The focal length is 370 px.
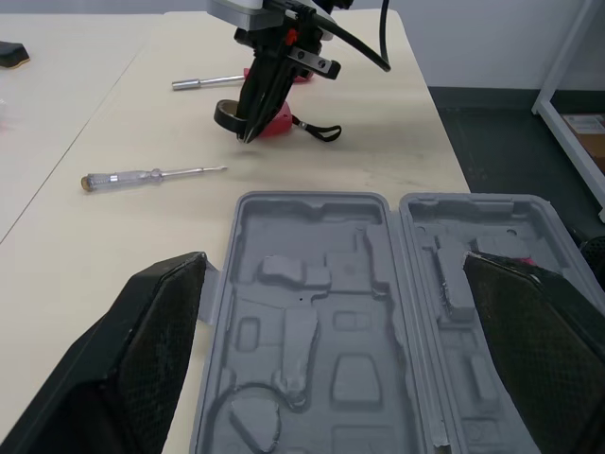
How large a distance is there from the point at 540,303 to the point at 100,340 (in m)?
0.079

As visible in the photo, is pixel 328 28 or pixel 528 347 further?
pixel 328 28

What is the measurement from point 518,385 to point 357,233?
211 millimetres

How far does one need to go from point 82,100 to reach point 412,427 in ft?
1.605

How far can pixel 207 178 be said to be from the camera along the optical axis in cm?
34.6

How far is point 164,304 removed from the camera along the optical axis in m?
0.072

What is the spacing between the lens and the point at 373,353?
0.225m

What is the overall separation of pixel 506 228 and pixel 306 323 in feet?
0.571

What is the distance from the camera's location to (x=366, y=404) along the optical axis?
206mm

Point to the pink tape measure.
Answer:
[274, 123]

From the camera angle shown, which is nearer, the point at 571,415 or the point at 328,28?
the point at 571,415

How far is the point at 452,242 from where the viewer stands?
26.7 cm

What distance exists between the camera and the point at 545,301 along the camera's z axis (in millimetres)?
70

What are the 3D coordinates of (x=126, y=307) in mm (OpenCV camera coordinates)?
(-32, 14, 67)

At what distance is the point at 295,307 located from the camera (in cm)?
24.3

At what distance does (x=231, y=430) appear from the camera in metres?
0.196

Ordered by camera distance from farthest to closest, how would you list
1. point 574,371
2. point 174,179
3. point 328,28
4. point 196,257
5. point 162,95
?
point 162,95
point 174,179
point 328,28
point 196,257
point 574,371

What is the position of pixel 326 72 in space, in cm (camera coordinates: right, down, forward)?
(1.6, -11.5, 27.5)
